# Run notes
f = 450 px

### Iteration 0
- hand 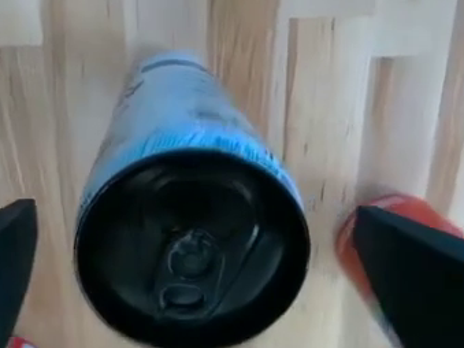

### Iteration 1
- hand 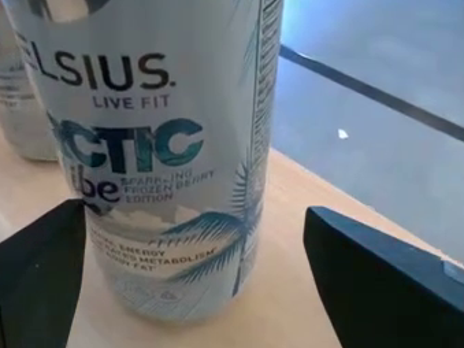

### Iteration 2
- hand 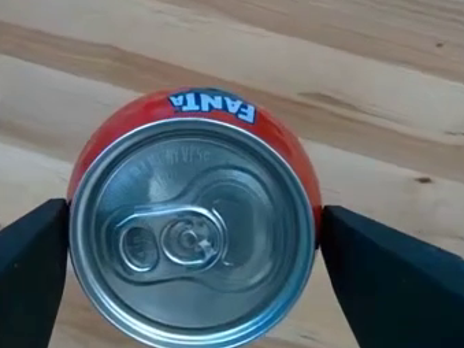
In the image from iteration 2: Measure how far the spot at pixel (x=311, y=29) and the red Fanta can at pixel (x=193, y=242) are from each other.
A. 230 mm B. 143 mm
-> B
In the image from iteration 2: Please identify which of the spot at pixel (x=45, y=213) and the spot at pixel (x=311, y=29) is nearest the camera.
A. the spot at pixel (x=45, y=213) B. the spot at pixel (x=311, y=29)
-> A

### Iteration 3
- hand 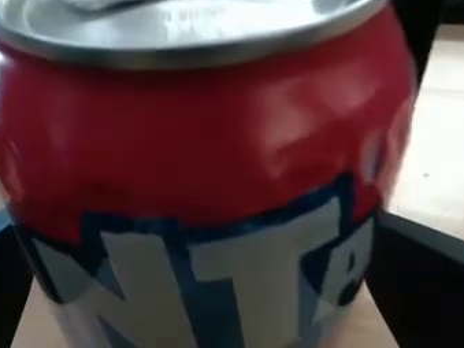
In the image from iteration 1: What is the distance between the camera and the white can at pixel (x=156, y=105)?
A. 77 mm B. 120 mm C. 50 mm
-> A
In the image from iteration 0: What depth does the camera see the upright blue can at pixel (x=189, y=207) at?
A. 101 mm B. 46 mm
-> A
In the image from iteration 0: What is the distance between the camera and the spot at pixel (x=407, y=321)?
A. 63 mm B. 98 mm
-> B
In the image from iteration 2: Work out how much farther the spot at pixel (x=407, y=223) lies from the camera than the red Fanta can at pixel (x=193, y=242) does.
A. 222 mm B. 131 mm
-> B
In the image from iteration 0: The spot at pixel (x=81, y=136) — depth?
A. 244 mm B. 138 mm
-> A
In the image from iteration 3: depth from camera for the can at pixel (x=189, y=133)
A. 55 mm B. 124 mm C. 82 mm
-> A
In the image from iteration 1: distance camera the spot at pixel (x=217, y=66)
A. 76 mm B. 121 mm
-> A
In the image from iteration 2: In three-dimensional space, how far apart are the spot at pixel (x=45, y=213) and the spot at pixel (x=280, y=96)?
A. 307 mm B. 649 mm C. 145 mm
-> C
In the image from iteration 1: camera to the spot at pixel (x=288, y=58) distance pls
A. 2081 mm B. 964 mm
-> A
